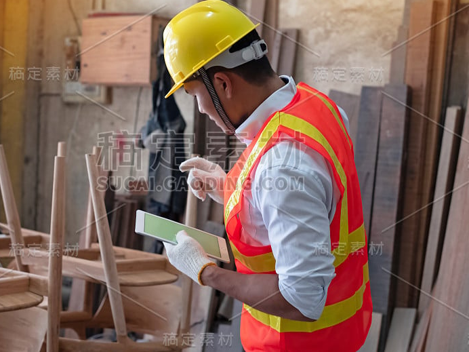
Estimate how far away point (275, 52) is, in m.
3.789
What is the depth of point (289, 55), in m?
3.768
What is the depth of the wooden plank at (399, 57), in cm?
331.1
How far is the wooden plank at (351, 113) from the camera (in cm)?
346.5
